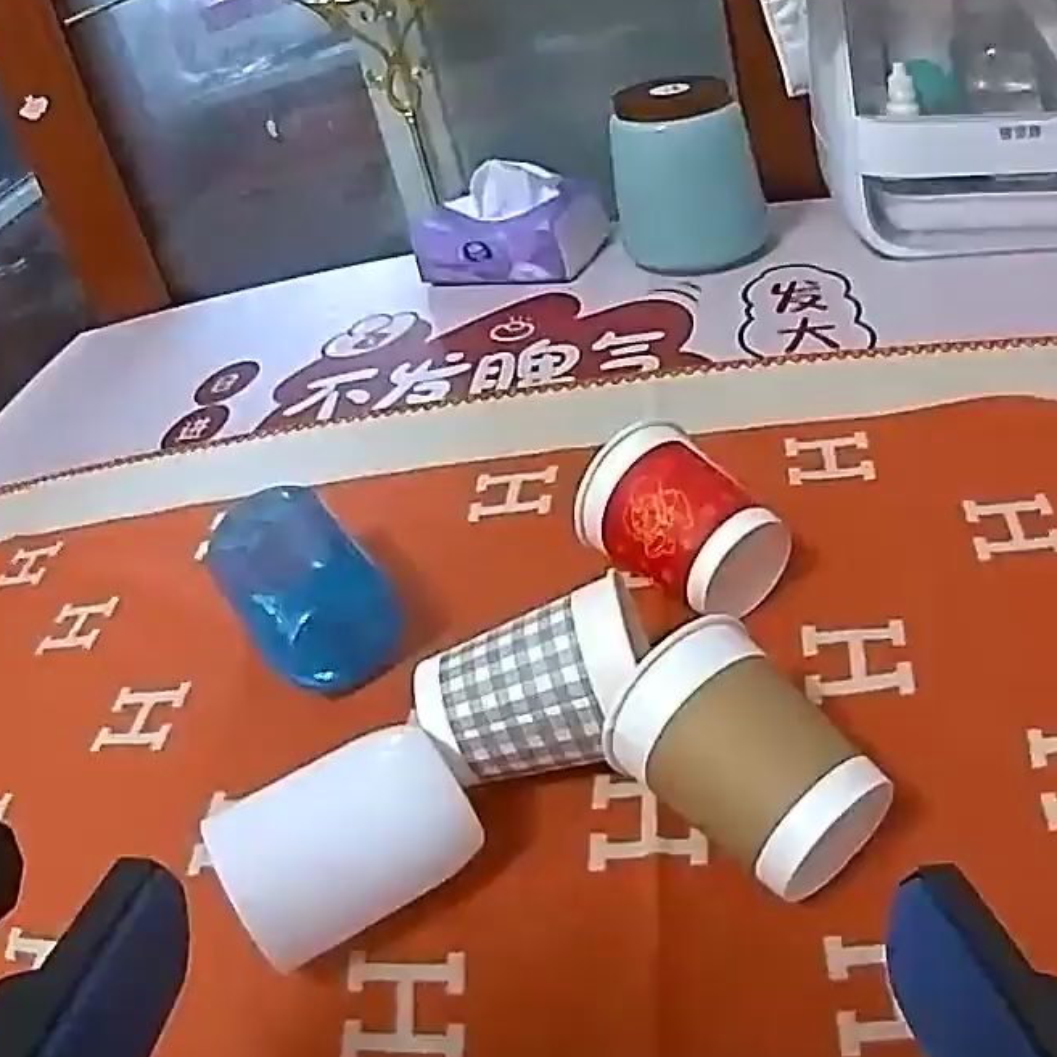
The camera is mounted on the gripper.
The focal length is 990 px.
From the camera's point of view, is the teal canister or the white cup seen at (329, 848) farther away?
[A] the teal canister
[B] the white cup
A
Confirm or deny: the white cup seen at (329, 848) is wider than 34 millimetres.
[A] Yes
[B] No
A
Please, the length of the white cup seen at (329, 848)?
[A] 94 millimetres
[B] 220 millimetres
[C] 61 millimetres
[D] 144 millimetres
A
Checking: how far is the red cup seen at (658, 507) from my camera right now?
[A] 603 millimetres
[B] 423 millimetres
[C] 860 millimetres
B
